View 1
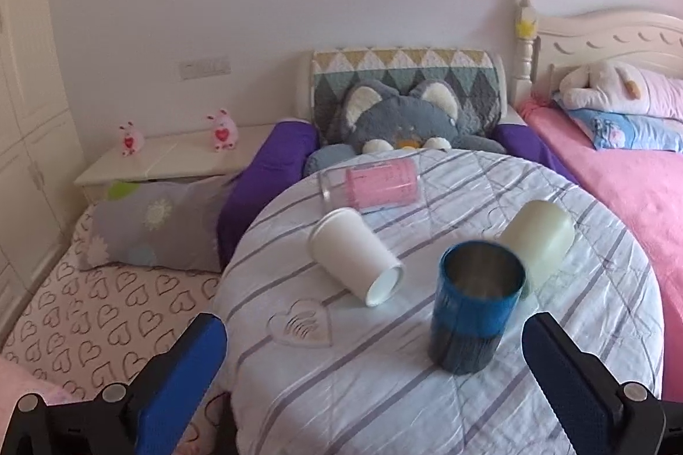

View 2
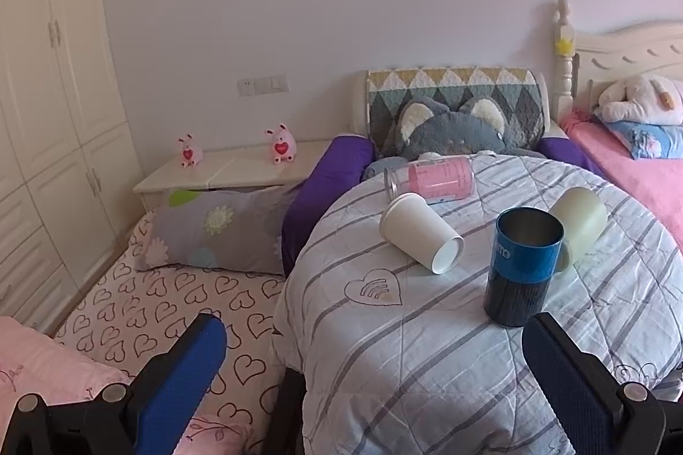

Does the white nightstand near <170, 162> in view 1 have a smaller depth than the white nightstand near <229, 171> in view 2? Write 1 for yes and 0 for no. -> 1
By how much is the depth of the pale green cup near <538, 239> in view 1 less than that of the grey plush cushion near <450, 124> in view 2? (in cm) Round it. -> 81 cm.
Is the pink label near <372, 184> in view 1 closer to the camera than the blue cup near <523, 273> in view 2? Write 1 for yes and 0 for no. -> 0
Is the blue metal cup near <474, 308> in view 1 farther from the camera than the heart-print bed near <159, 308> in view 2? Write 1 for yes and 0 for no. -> 0
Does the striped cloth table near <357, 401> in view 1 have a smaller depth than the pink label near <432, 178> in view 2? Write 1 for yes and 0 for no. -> 1
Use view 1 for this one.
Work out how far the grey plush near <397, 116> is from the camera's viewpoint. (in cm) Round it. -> 110 cm.
